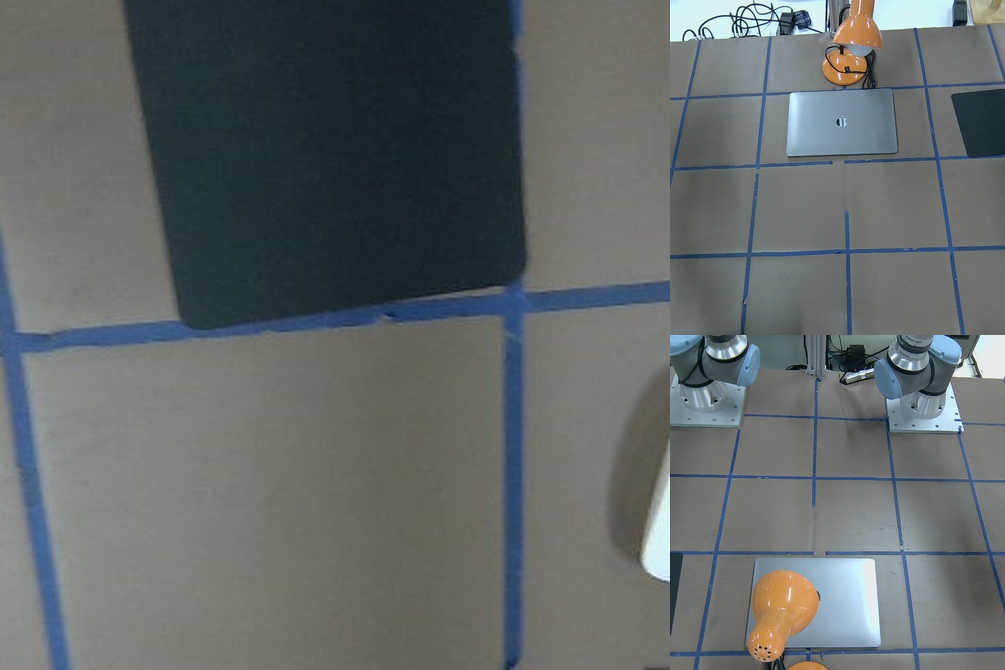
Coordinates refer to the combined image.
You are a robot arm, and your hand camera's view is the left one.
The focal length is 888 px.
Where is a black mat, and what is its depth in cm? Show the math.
Pixel: (313, 106)
Opposite edges: (144, 123), (520, 112)
Apparent size = √((520 − 144)² + (123 − 112)²) = 376 px
Physical size ≈ 16.5 cm
Distance = focal length × physical size ÷ apparent size = 888 × 16.5 ÷ 376 = 39.0 cm
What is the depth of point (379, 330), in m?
0.42
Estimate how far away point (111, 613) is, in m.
0.46
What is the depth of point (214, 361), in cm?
42.3
